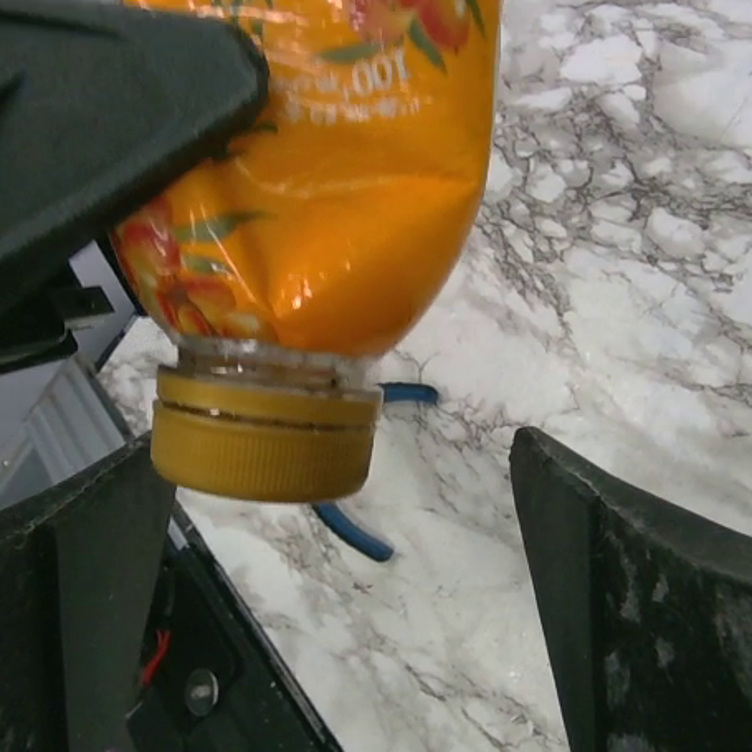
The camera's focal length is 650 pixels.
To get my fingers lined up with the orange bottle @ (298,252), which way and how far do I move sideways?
Left: 0.4 centimeters.
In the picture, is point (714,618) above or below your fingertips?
Below.
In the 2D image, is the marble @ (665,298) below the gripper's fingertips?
No.
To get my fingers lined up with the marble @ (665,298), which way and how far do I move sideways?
Right: 17.8 centimeters.
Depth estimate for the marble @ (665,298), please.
Around 37.0 centimeters.
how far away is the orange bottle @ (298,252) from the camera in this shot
Around 9.5 centimeters.
